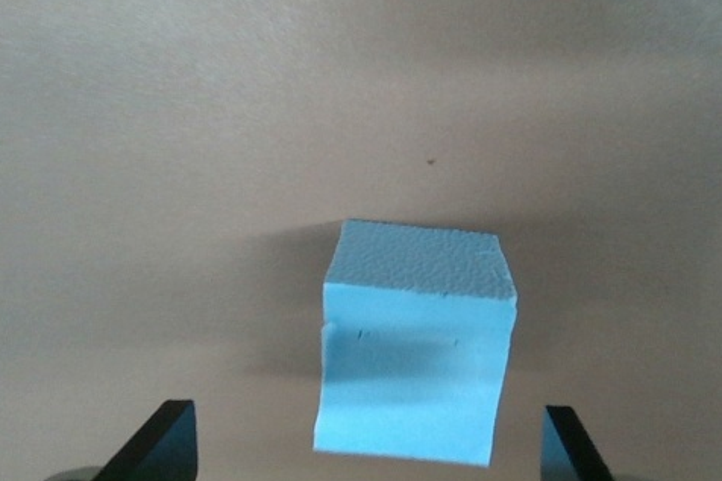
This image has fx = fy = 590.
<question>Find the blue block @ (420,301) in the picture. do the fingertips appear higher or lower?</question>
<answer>The fingertips are lower in the picture.</answer>
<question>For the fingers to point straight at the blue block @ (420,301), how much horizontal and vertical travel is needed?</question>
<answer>1.4 centimetres to the right and 3.7 centimetres up, roughly.</answer>
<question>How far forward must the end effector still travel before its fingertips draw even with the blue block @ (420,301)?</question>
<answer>Estimated 1.0 centimetres.</answer>
